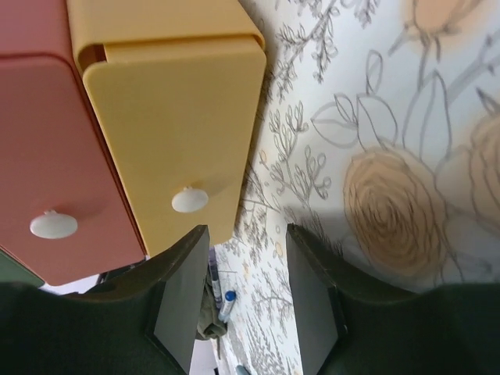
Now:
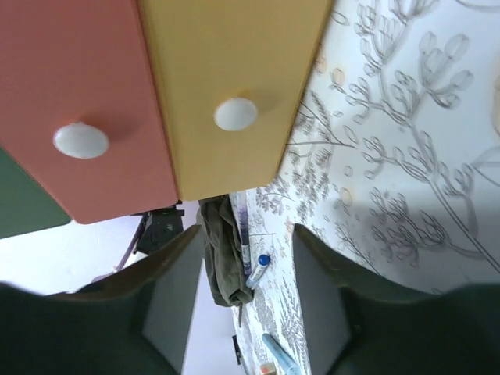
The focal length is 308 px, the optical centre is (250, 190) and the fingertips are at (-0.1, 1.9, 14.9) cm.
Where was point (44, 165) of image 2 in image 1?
[22, 247]
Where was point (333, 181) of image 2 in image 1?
[270, 235]
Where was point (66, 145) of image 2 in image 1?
[41, 230]
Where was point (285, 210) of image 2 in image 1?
[241, 253]
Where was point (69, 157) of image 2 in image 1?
[43, 239]
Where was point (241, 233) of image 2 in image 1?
[211, 270]
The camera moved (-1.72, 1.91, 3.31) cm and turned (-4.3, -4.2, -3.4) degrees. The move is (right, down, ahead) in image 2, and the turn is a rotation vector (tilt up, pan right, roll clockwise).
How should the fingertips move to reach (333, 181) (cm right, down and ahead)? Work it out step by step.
Same point in image 1: (270, 235)
Lens distortion: small
With the camera's turn undone = (270, 235) rotated by (4.3, 4.2, 3.4) degrees = (291, 214)
Disparity in x = 291 − 333 = -42 px
Pixels from centre = 291 − 250 = 41 px
Depth = (focal length × move right − pixels from centre × move ahead) ÷ disparity = (308 × (-1.72) − 41 × 3.31) ÷ (-42) = (-529.76 − 135.71) ÷ (-42) = -665.47 ÷ (-42) = 15.8 cm
Right of the camera = (x − centre x) × depth ÷ focal length = (333 − 250) × 15.8 ÷ 308 = 4.3 cm
Down from the camera = (y − centre y) × depth ÷ focal length = (181 − 190) × 15.8 ÷ 308 = -0.5 cm
Offset = (right, down, depth) − fingertips = (4.3, -0.5, 15.8) − (-0.1, 1.9, 14.9) = (4.4, -2.4, 0.9) cm
Between the fingers? no
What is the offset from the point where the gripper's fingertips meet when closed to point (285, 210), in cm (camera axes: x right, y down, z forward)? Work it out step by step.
Same point in image 1: (241, 253)
Lens distortion: small
With the camera's turn undone = (241, 253) rotated by (4.3, 4.2, 3.4) degrees = (261, 229)
Disparity in x = 261 − 285 = -24 px
Pixels from centre = 261 − 250 = 11 px
Depth = (focal length × move right − pixels from centre × move ahead) ÷ disparity = (308 × (-1.72) − 11 × 3.31) ÷ (-24) = (-529.76 − 36.41) ÷ (-24) = -566.17 ÷ (-24) = 23.6 cm
Right of the camera = (x − centre x) × depth ÷ focal length = (285 − 250) × 23.6 ÷ 308 = 2.7 cm
Down from the camera = (y − centre y) × depth ÷ focal length = (210 − 190) × 23.6 ÷ 308 = 1.5 cm
Offset = (right, down, depth) − fingertips = (2.7, 1.5, 23.6) − (-0.1, 1.9, 14.9) = (2.8, -0.4, 8.7) cm
Between the fingers? no
